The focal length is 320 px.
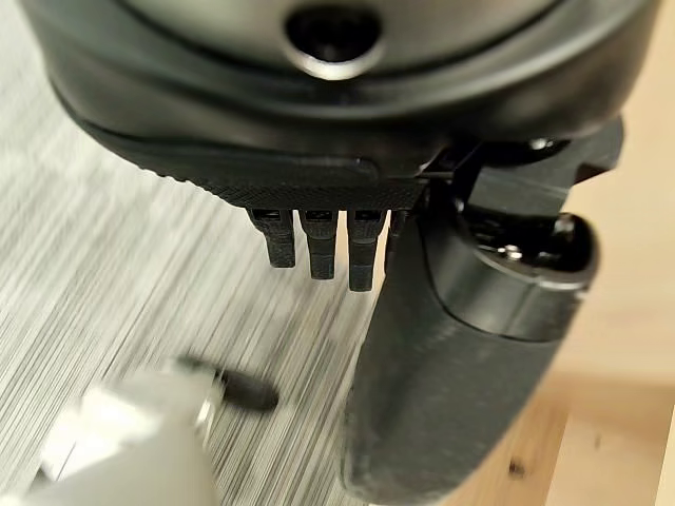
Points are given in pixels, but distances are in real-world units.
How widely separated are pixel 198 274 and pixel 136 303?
0.11 metres

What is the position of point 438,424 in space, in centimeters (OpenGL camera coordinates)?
(1.7, -3.3, -6.5)

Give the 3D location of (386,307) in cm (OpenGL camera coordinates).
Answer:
(0.7, -0.9, -6.7)

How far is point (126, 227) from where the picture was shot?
561mm

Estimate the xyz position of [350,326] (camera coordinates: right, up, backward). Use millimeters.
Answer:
(-5, -121, -634)

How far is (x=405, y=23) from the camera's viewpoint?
0.134 feet

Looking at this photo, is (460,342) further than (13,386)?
No

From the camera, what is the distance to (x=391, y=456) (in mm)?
73

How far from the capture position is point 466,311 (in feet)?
0.17

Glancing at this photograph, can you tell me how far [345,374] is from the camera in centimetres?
62.6

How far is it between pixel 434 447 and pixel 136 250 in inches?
25.04

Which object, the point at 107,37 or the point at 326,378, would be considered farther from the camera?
the point at 326,378

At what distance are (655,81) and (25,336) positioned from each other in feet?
2.59

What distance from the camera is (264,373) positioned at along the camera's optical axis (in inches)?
22.98

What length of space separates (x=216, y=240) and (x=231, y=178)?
572 mm

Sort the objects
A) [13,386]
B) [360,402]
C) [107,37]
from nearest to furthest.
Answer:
1. [107,37]
2. [360,402]
3. [13,386]

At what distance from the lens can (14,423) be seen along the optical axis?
493 millimetres

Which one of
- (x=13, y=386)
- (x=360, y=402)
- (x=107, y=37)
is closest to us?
(x=107, y=37)

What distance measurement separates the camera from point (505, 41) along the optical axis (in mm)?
41

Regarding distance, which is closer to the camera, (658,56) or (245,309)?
(658,56)

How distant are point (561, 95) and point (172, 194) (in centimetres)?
65.5

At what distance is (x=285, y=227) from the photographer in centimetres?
13.3

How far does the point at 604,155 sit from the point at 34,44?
2.831 feet
